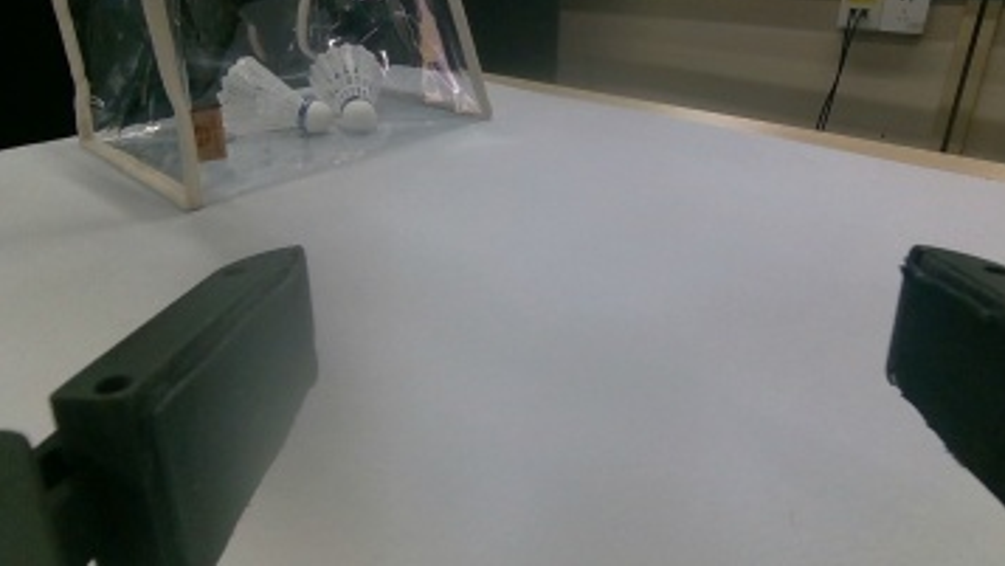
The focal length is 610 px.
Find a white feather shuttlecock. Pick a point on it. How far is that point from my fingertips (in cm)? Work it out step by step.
Where the fingertips would meet: at (593, 274), depth ≈ 11.2 cm
White feather shuttlecock: at (344, 68), depth ≈ 43.8 cm
Forward = object depth − fingertip depth = 43.8 − 11.2 = 32.6 cm
Right of the fingertips ≈ -15.2 cm
Down from the fingertips ≈ -12.4 cm
Distance = √(forward² + right² + down²) = √(32.6² + (-15.2)² + (-12.4)²) = 38.0 cm
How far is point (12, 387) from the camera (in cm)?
22.6
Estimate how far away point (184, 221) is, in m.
0.350
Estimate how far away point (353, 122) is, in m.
0.444
